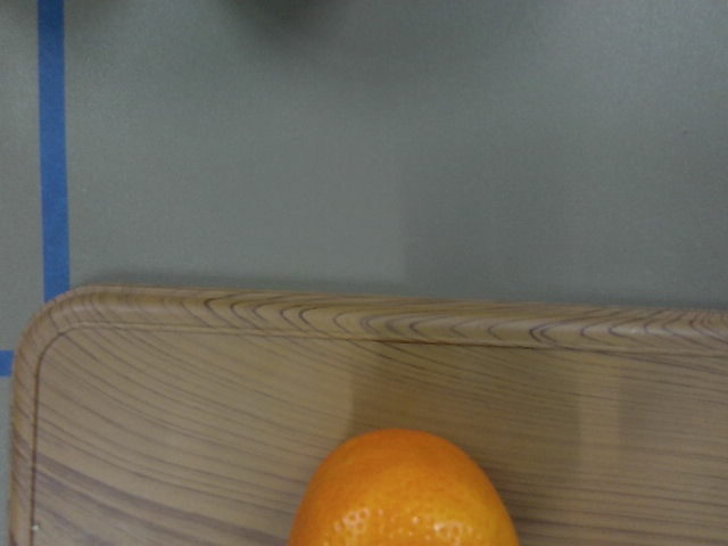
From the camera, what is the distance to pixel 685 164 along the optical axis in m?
0.198

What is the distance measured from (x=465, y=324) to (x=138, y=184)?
133mm

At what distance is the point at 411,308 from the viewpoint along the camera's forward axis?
0.621 ft

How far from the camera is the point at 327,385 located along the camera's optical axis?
0.185 metres

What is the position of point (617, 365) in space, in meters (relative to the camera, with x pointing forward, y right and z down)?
(0.184, 0.088, 0.031)

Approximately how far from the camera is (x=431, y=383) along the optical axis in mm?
185

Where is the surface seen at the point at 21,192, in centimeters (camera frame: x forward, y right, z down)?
(20.2, -13.1, -3.2)

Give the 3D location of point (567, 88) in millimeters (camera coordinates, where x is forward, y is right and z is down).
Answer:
(198, 76, -71)

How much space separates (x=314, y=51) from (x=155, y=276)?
10.4 centimetres

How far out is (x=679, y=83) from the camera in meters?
0.198

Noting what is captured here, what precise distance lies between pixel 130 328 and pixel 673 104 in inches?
8.48

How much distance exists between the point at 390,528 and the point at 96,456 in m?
0.113

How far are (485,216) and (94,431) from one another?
161mm

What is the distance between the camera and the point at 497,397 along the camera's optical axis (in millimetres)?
185

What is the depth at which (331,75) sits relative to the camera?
20.0 cm

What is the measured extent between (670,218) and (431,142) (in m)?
0.094

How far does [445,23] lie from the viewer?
0.199 m

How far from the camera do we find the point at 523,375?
18.4 centimetres
